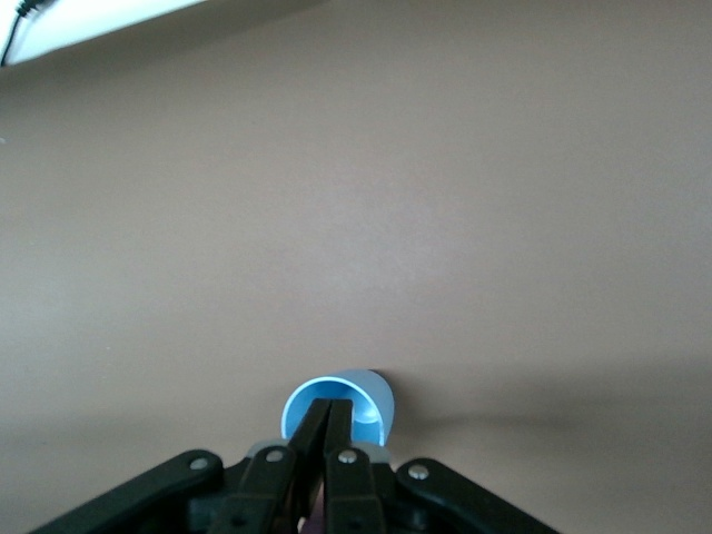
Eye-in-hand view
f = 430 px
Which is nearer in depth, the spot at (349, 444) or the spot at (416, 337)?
the spot at (349, 444)

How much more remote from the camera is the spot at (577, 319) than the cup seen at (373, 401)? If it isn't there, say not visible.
58 mm

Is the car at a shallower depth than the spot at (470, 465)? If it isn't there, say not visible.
not visible

